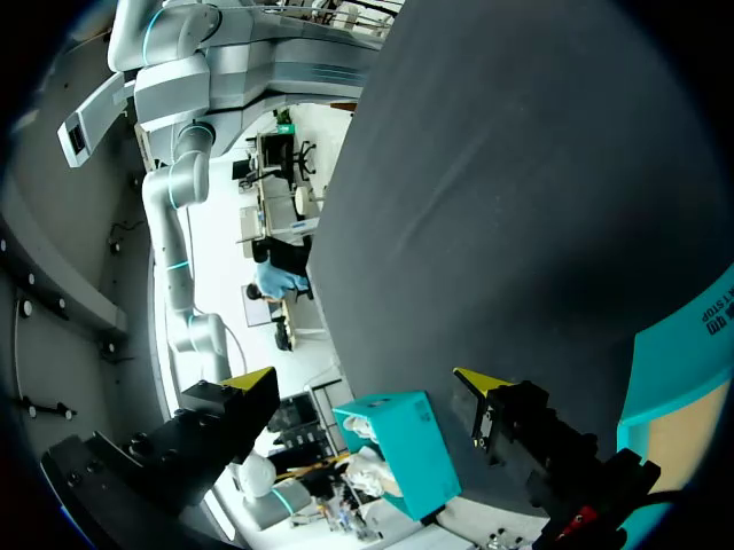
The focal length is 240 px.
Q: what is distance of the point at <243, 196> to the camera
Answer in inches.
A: The depth of the point at <243, 196> is 153 inches.
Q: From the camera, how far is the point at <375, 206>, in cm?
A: Measured from the camera, the point at <375, 206> is 52 centimeters away.
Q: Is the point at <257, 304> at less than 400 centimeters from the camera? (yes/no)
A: Yes.
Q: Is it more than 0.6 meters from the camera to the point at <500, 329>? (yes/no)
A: No.
